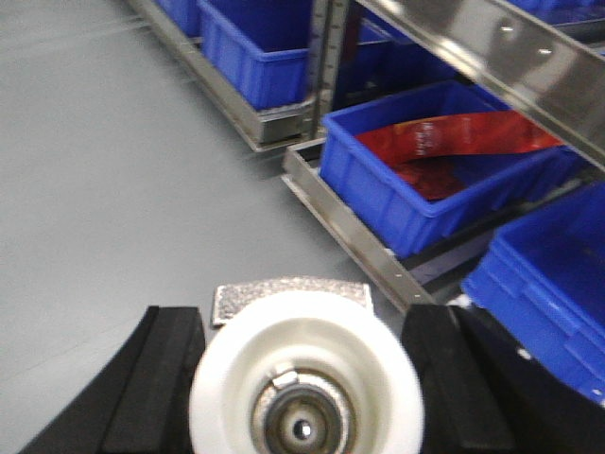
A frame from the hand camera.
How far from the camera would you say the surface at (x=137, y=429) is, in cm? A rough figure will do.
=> 8 cm
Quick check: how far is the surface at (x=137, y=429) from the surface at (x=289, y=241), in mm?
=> 1341 mm
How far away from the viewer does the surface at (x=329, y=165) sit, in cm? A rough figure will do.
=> 124 cm
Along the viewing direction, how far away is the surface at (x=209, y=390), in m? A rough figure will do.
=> 0.10 m
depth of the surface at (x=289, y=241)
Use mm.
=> 1417 mm
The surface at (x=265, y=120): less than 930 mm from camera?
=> no
